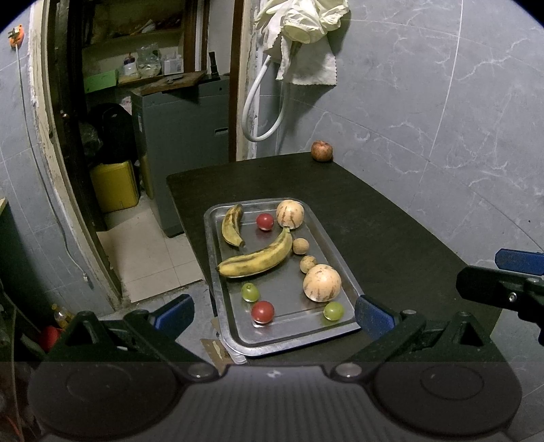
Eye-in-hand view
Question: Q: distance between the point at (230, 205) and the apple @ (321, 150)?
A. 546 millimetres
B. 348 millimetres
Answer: B.

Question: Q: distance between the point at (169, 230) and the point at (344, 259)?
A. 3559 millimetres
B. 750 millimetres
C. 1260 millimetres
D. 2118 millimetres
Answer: C.

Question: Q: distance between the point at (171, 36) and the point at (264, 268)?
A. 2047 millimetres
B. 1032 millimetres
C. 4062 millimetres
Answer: A.

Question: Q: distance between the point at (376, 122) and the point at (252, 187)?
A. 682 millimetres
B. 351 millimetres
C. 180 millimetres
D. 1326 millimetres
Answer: B.

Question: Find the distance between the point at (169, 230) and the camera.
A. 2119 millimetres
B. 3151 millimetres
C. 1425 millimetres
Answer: C.

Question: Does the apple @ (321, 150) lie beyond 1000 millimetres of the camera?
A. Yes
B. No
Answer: B.

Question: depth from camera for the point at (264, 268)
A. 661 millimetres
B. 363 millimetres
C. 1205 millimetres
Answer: B.

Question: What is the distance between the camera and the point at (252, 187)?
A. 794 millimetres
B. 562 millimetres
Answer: B.

